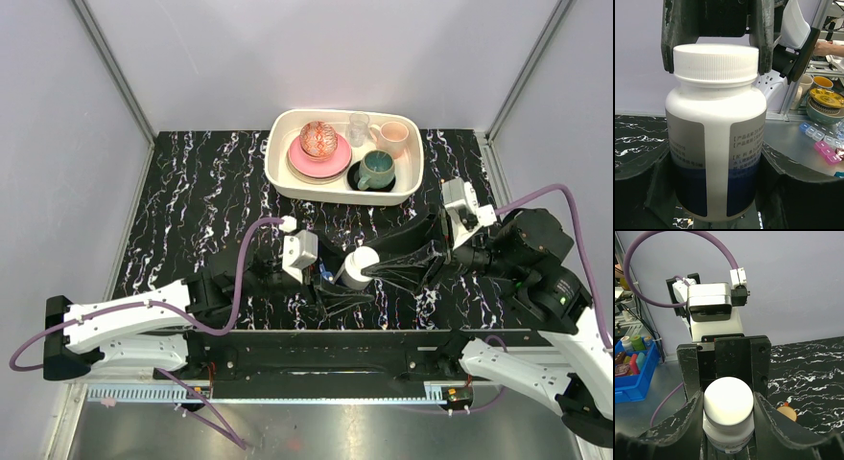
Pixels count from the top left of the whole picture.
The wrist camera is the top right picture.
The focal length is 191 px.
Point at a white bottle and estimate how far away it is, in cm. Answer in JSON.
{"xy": [714, 142], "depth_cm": 7.9}
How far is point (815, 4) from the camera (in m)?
0.57
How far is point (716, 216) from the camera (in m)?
0.10
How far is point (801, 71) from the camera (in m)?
0.46
